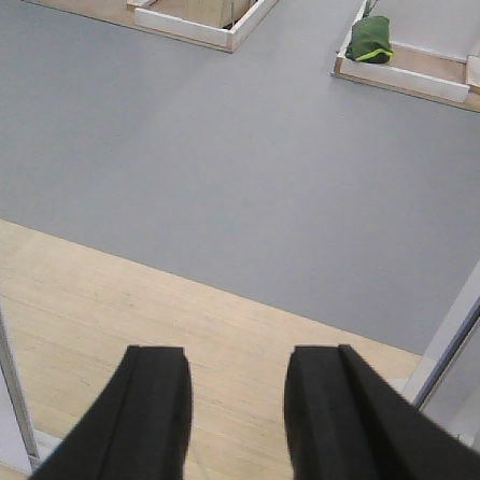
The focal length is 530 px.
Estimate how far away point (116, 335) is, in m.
1.300
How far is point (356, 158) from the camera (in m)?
2.037
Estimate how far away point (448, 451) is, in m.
0.077
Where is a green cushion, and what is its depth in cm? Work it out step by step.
Pixel: (368, 47)
Endpoints: (351, 39), (389, 39)
Size in pixels = 389 − 351 = 38 px
Actual size ≈ 16.8 cm
Depth = focal length × actual size ÷ size in pixels = 530 × 16.8 ÷ 38 = 234.3 cm
